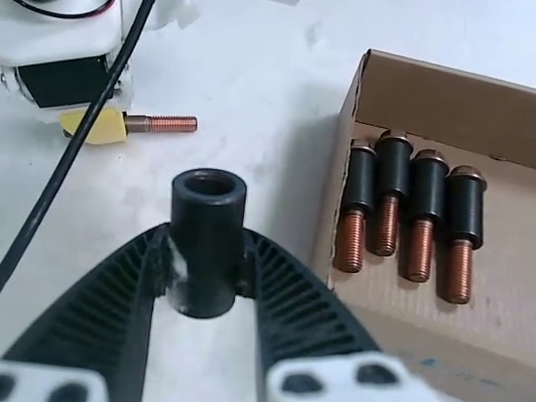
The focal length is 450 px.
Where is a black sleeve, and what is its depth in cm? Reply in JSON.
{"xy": [208, 235], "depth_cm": 11.9}
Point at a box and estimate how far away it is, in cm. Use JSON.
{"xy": [496, 159], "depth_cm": 26.6}
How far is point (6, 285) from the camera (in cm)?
20.3
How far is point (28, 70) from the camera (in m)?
0.17
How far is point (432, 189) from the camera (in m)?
0.23
